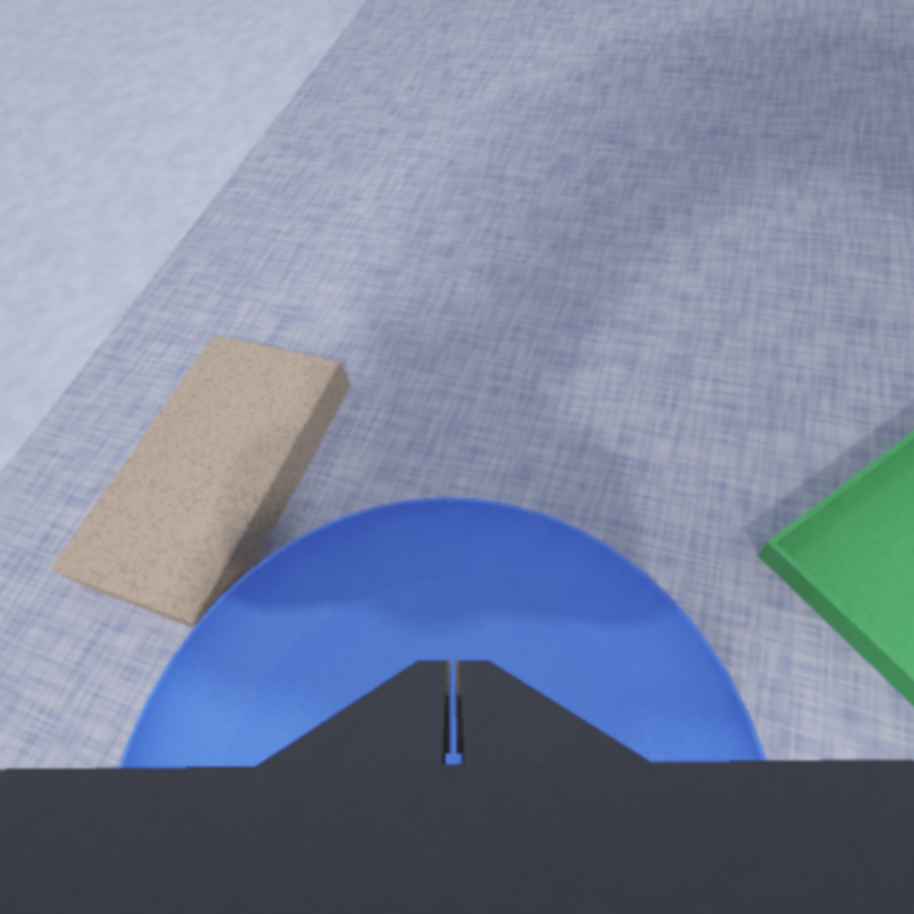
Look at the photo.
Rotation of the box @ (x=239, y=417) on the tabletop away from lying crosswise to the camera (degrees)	70
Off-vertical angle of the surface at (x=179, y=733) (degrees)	49
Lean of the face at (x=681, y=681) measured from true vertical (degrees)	51
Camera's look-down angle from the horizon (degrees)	58
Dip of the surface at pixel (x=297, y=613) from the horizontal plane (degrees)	32
